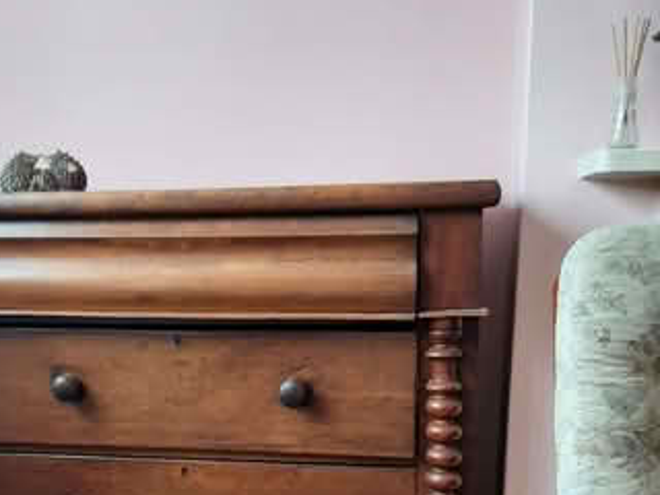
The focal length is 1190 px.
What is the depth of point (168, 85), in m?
2.482
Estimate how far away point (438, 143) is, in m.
2.380
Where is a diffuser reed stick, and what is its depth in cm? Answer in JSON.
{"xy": [628, 79], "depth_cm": 197.7}
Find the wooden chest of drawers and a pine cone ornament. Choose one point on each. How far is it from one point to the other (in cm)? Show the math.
Wooden chest of drawers: pixel (207, 473), depth ~ 212.8 cm
Pine cone ornament: pixel (42, 172), depth ~ 218.5 cm
Gap across the image ~ 62.8 cm
Depth gap = 218.5 - 212.8 = 5.7 cm
Distance = sqrt(gap across the image**2 + depth gap**2) = sqrt(62.8**2 + 5.7**2) = 63.1 cm
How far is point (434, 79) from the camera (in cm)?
235.8
